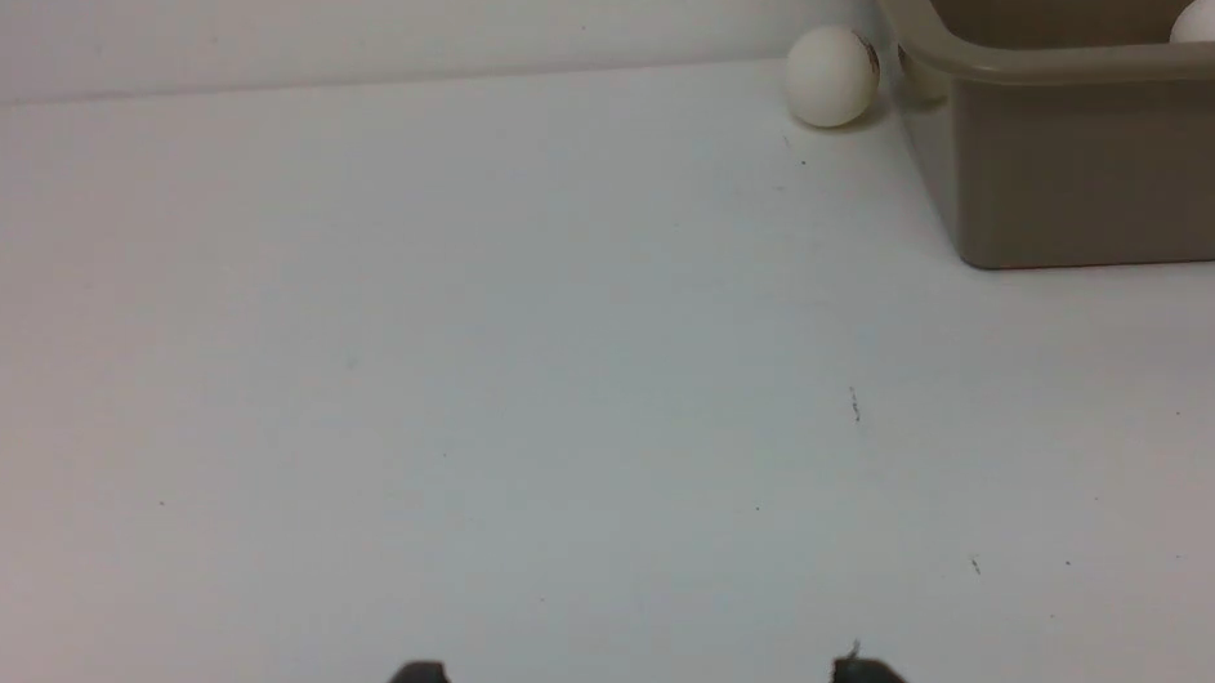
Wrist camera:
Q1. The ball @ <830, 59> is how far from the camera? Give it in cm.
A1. 49.4 centimeters.

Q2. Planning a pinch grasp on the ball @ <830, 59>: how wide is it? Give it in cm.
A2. 3.9 centimeters.

